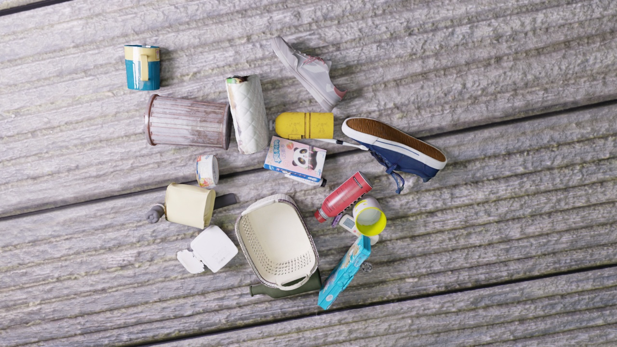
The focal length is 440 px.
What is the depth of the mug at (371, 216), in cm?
120.6
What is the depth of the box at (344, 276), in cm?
125.0
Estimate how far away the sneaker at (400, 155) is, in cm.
117.3
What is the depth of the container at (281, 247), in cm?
120.6
